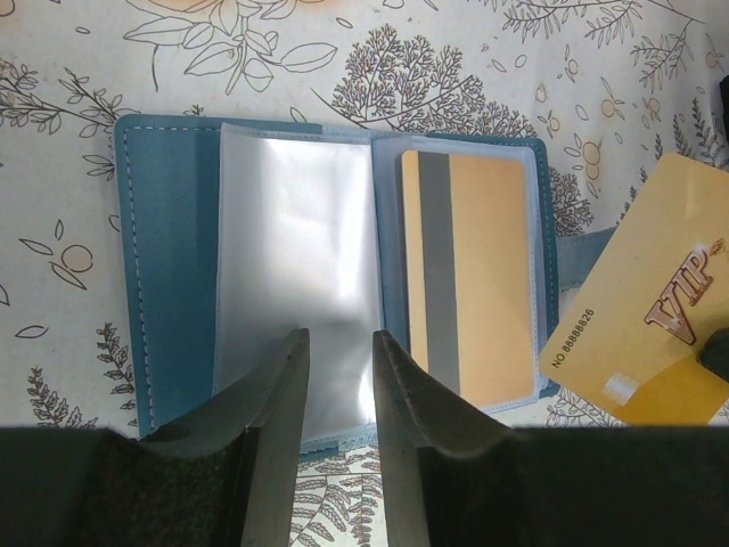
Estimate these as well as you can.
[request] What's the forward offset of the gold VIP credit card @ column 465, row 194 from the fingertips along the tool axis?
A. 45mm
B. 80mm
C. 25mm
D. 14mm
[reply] A
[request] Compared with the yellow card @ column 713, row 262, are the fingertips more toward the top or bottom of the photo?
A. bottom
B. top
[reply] A
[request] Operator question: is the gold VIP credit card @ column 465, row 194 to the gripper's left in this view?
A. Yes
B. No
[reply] B
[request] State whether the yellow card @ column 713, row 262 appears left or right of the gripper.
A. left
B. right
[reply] B
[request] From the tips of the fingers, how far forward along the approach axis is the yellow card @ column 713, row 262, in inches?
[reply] 0.7in
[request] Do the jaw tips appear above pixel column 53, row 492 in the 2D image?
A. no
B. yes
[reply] B
